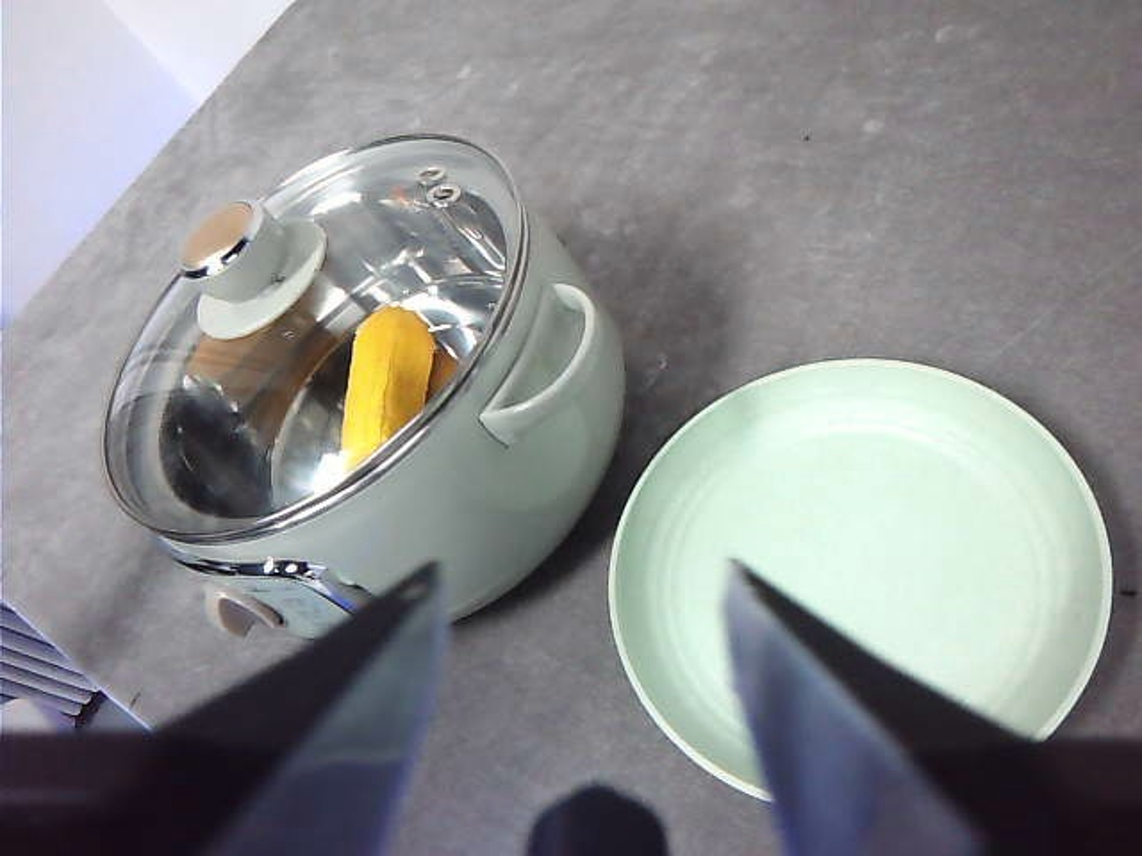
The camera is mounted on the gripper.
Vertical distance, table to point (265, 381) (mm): 83
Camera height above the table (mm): 349
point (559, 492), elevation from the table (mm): 54
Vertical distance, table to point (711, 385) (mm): 0
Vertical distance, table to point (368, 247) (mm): 108
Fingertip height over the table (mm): 235
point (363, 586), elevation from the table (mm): 90
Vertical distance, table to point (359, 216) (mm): 128
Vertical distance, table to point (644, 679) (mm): 19
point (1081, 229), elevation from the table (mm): 0
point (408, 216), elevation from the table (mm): 118
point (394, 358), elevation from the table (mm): 84
